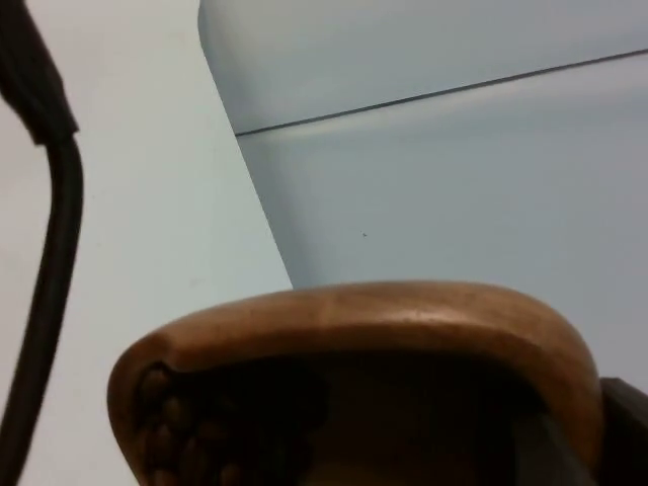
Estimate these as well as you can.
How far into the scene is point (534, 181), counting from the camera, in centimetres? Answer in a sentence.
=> The camera sees point (534, 181) at a depth of 46.6 centimetres.
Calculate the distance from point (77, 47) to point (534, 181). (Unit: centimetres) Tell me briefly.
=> Straight-line distance, point (77, 47) to point (534, 181): 33.4 centimetres.
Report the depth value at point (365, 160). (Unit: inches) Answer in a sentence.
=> The camera sees point (365, 160) at a depth of 20.5 inches.
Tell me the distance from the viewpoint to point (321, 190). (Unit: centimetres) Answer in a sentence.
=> In this image, the depth of point (321, 190) is roughly 56.0 centimetres.
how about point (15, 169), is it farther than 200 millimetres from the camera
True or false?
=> True
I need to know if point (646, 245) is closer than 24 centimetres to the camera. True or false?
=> False
